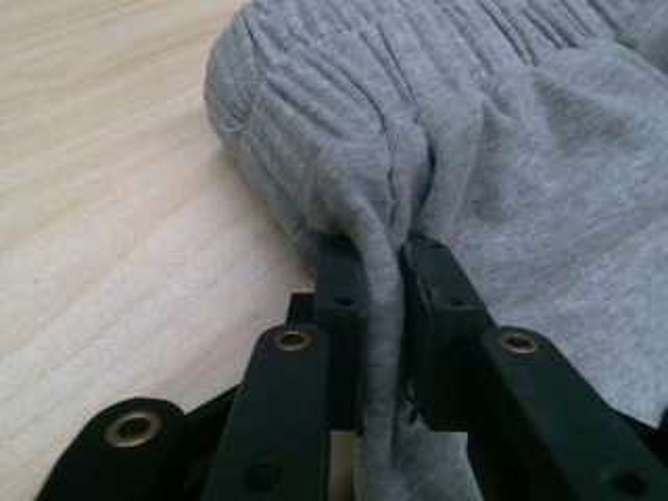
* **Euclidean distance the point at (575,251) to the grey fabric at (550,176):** 1.9 cm.
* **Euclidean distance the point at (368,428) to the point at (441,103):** 7.2 cm.
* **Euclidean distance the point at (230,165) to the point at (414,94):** 5.7 cm.
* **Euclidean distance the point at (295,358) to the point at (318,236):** 3.7 cm.
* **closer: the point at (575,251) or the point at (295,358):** The point at (295,358).
